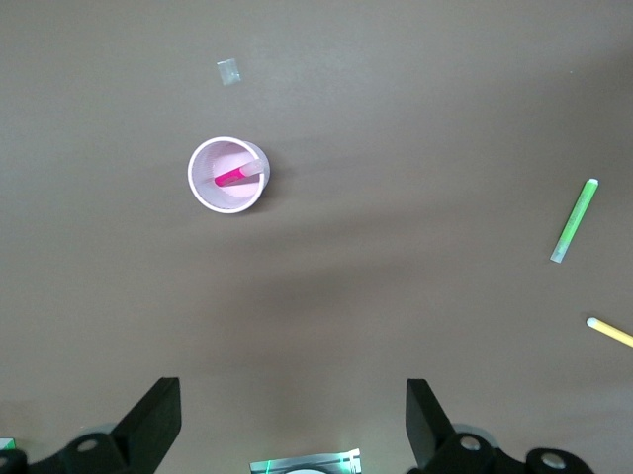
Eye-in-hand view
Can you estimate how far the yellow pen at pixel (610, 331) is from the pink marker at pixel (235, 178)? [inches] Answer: about 24.8in
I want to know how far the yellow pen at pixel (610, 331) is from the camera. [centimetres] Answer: about 61.2cm
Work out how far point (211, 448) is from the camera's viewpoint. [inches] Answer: about 26.4in
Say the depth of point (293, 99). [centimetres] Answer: about 52.3cm
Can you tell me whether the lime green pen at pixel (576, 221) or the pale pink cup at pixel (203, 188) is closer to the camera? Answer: the pale pink cup
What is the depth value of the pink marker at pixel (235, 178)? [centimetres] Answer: about 48.8cm
